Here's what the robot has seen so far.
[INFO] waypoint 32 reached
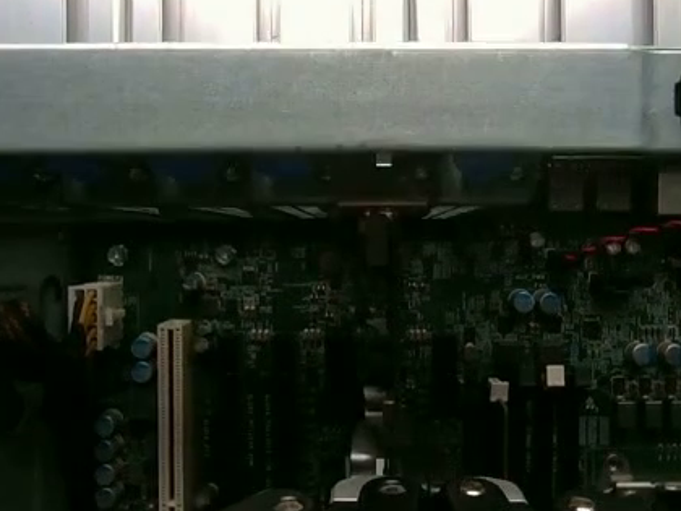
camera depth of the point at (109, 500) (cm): 25
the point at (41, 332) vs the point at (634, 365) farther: point at (634, 365)
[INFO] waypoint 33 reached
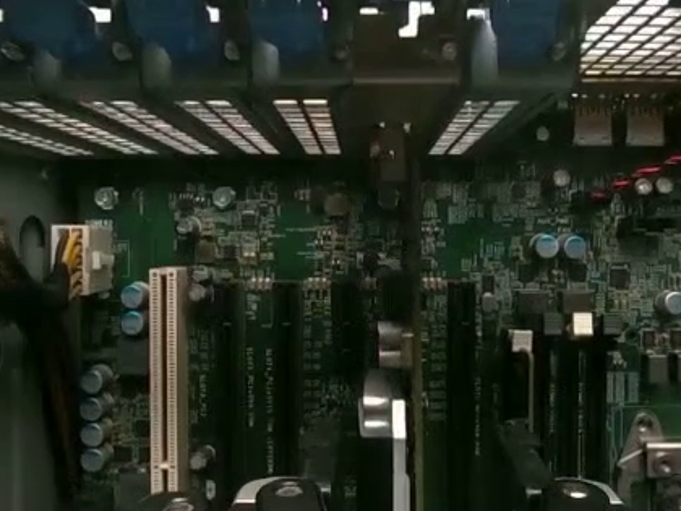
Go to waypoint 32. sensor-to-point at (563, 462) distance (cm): 24
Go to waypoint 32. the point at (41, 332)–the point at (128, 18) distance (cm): 14
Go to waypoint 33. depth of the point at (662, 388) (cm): 22
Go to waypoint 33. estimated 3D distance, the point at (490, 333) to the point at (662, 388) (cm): 7
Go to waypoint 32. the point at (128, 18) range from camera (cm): 27
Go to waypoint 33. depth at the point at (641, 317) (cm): 22
